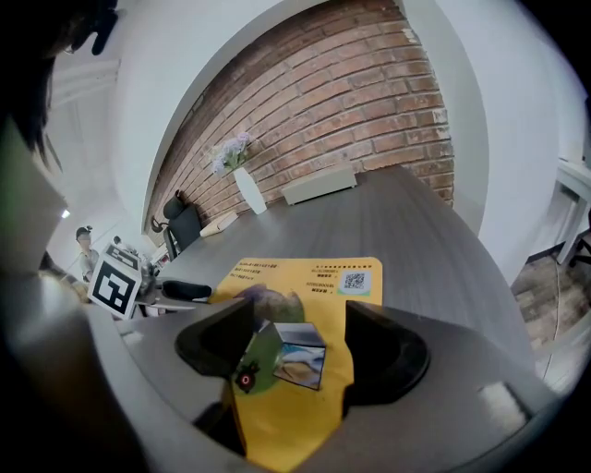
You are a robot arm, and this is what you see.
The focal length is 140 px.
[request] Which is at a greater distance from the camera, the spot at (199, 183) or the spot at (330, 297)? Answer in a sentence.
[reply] Checking the spot at (199, 183) against the spot at (330, 297), the farther from the camera turns out to be the spot at (199, 183).
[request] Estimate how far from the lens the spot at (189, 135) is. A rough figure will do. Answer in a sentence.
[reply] The camera sees the spot at (189, 135) at a depth of 25 inches.
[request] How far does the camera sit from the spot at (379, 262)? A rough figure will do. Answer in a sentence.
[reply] From where the picture was taken, the spot at (379, 262) is about 6 inches away.
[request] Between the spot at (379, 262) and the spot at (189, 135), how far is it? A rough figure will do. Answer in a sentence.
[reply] The Euclidean distance from the spot at (189, 135) to the spot at (379, 262) measures 43 inches.
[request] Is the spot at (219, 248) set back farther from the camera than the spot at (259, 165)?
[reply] No
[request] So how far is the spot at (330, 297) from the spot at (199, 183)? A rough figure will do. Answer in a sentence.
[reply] Going straight from the spot at (330, 297) to the spot at (199, 183) covers 43 inches.
